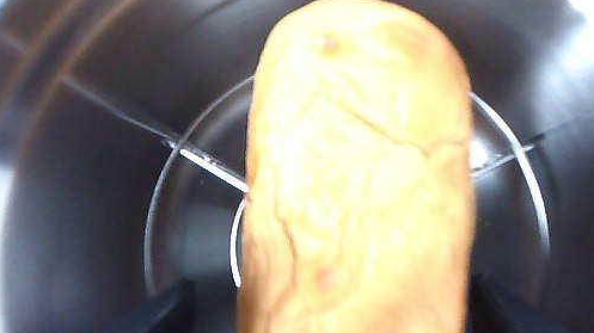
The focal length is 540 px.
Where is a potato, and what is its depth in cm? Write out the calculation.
Position in the image: (353, 210)
Opposite edges: (245, 209), (475, 222)
Span in pixels = sqrt((475 - 245)**2 + (222 - 209)**2) = 230 px
True span ~ 4.5 cm
Depth = focal length * true span / span in pixels = 540 * 4.5 / 230 = 10.6 cm
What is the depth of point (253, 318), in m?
0.102
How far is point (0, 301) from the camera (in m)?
0.112
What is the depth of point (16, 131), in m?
0.112
